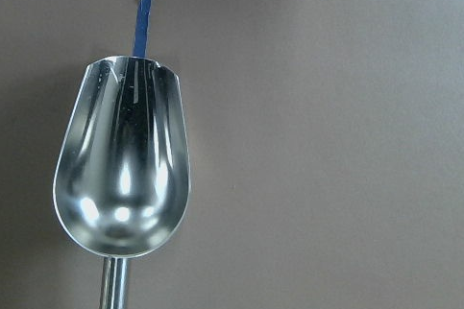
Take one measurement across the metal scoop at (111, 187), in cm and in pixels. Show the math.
Physical size ≈ 9.7 cm
Edges: (56, 173), (185, 207)
Size in the image = √((185 - 56)² + (207 - 173)²) = 133 px
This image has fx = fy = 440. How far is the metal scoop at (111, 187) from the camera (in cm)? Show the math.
Distance from the camera = focal length × physical size / size in the image = 440 × 9.7 / 133 = 32.1 cm
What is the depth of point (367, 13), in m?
0.366
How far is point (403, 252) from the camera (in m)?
0.369
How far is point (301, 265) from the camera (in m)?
0.365
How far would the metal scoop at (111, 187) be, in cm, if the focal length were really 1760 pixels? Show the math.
Distance from the camera = focal length × physical size / size in the image = 1760 × 9.7 / 133 = 128.4 cm
